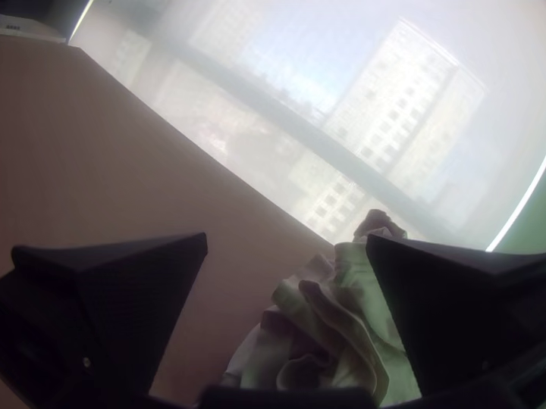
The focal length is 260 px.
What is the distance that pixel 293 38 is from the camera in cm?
59.1

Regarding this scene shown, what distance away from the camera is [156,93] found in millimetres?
726

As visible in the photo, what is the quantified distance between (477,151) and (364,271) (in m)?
0.675

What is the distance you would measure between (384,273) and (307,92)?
0.625m

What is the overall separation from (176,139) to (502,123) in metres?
0.887

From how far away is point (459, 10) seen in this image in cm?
44.0

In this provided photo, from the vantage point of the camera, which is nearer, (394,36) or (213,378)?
(213,378)

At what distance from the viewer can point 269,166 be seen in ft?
2.309

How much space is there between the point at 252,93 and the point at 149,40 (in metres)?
0.449

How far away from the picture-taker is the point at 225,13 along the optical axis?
0.609 m

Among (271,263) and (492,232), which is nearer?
(271,263)

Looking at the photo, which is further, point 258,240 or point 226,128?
point 226,128

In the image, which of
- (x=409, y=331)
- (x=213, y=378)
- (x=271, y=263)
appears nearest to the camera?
(x=409, y=331)

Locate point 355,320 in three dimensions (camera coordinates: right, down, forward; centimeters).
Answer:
(4.9, 7.3, 14.4)

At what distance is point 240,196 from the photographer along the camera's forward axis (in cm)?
51.8

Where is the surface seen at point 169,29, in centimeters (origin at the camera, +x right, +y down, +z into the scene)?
(-35.3, -55.9, 66.1)

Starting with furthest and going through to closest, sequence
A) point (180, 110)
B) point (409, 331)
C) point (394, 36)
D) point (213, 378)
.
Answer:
point (180, 110)
point (394, 36)
point (213, 378)
point (409, 331)

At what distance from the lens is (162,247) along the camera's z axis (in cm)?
7.6

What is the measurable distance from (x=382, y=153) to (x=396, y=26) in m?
0.360

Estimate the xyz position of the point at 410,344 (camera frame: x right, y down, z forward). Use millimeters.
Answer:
(45, 50, 71)

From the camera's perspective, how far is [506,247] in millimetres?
589

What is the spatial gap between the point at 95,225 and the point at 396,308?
0.281m

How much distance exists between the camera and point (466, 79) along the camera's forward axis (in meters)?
0.506
